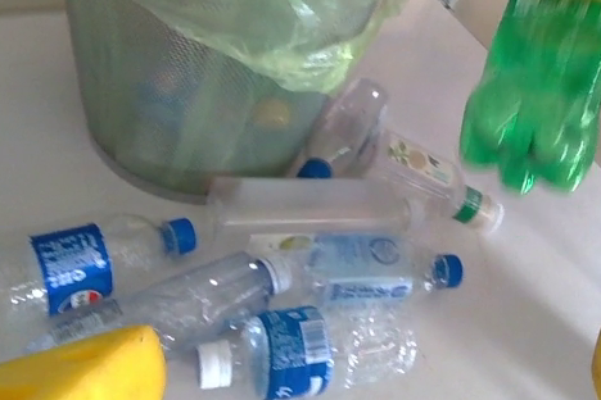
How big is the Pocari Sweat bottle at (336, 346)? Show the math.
Real size: about 15.9 cm
Edges: (199, 366), (414, 336)
Apparent size = sqrt((414 - 199)^2 + (366 - 336)^2) = 217 px
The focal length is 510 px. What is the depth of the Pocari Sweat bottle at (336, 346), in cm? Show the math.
Distance from the camera = focal length * real size / apparent size = 510 * 15.9 / 217 = 37.4 cm
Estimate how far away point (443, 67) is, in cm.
76.1
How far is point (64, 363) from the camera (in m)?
0.076
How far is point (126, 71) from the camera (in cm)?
35.2
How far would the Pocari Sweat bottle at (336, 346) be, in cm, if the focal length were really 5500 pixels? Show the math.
Distance from the camera = focal length * real size / apparent size = 5500 * 15.9 / 217 = 403.0 cm
